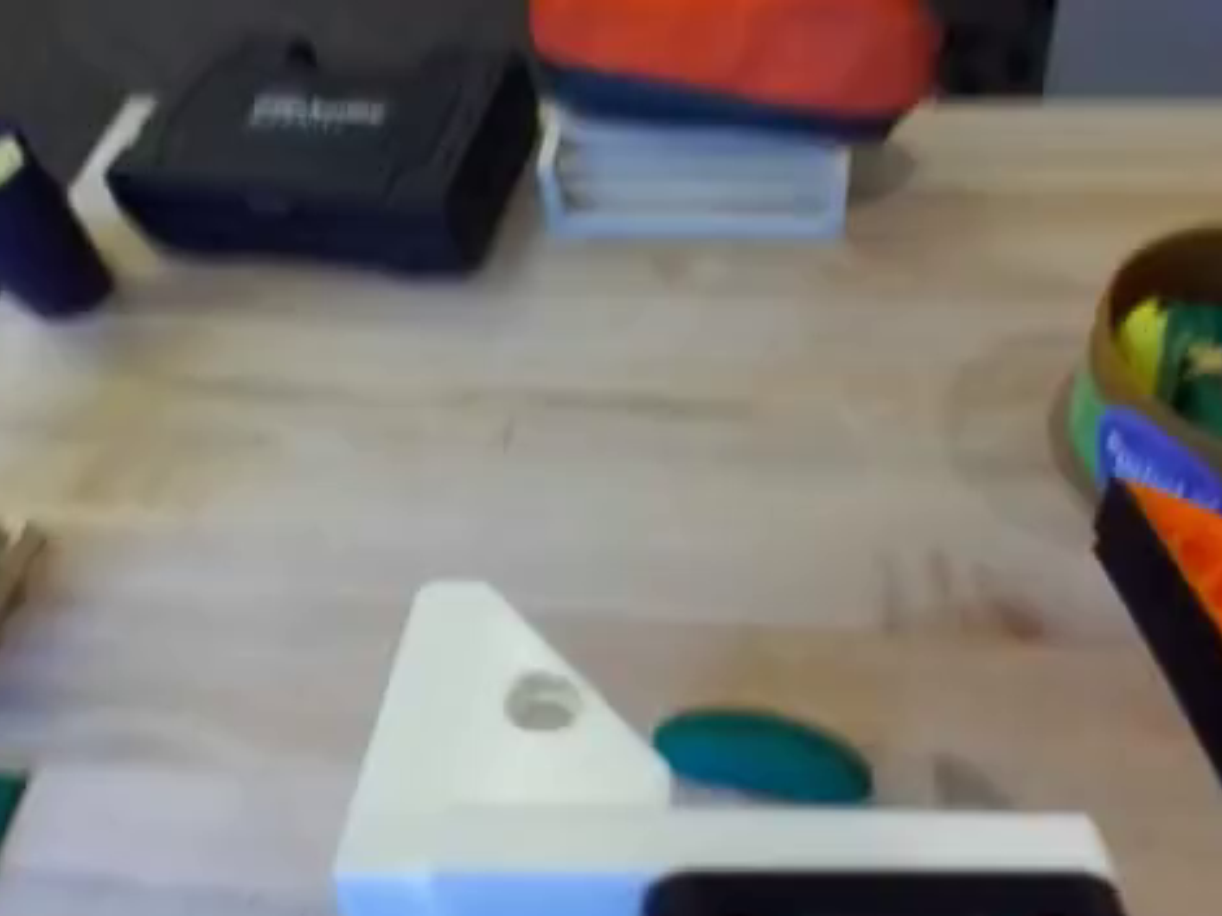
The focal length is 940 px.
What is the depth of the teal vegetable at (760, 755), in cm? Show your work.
True size ≈ 9.0 cm
Edges: (652, 737), (869, 773)
Size in the image = √((869 − 652)² + (773 − 737)²) = 220 px
Distance = focal length × true size / size in the image = 940 × 9.0 / 220 = 38.5 cm
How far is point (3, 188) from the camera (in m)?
0.515
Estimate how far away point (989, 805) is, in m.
0.393
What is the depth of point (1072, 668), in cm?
42.2
